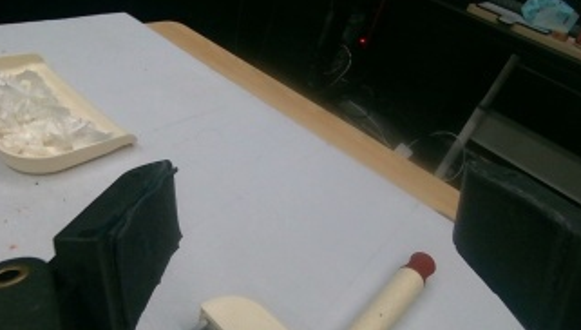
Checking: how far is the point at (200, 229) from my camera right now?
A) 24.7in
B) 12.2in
B) 12.2in

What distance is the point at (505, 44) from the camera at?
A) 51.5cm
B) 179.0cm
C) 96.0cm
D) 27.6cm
C) 96.0cm

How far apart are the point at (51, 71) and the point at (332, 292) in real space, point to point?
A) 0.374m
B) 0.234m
A) 0.374m

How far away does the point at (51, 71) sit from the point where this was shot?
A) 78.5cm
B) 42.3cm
B) 42.3cm

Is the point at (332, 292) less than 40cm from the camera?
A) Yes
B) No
A) Yes

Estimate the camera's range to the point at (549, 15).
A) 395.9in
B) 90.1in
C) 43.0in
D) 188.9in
C) 43.0in

